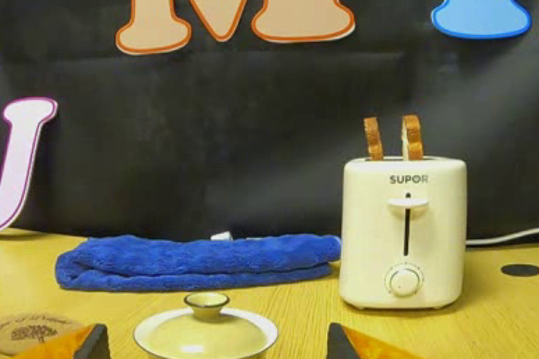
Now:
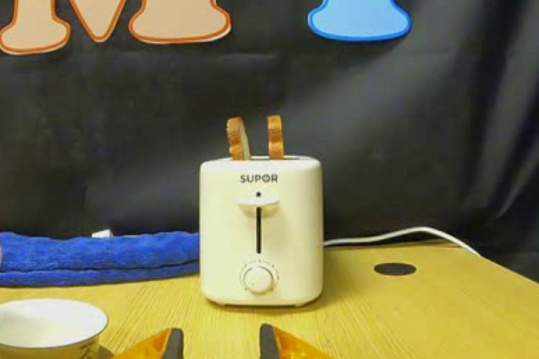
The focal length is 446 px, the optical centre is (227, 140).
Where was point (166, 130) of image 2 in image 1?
[291, 130]
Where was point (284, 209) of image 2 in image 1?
[433, 210]
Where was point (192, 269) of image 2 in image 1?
[326, 272]
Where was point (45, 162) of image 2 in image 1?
[165, 162]
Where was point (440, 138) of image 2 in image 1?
out of view
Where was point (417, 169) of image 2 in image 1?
out of view
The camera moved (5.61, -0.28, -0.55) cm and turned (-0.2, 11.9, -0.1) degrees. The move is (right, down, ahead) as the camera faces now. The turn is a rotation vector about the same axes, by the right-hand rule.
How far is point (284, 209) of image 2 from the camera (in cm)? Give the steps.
In image 1: (433, 210)
Lens distortion: too large to triangulate
Depth by eye ~ 42.5 cm
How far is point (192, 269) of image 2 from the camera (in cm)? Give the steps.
In image 1: (326, 272)
Lens distortion: too large to triangulate
Depth by eye ~ 56.6 cm
